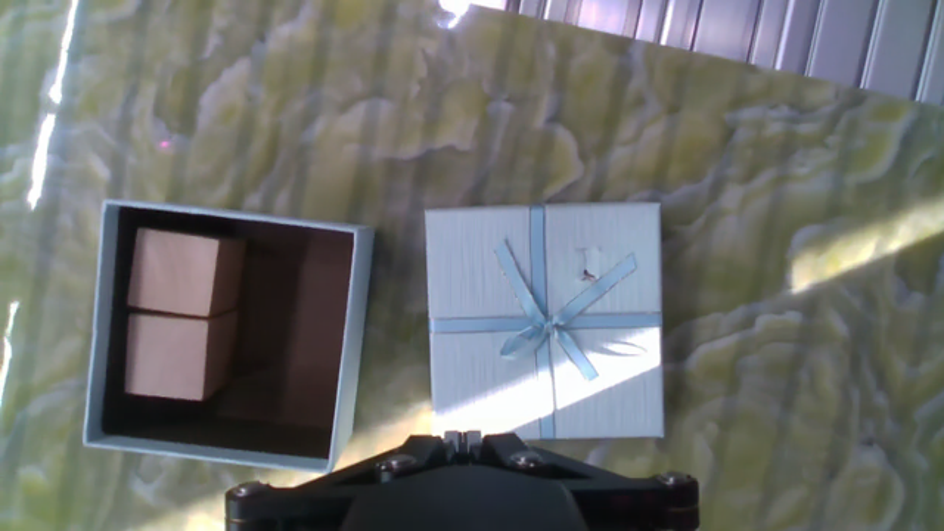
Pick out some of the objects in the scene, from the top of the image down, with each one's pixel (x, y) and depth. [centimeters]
- wooden block: [196, 276]; 38.6 cm
- wooden block: [167, 356]; 39.0 cm
- white gift box lid: [474, 387]; 41.0 cm
- open gift box: [286, 397]; 44.2 cm

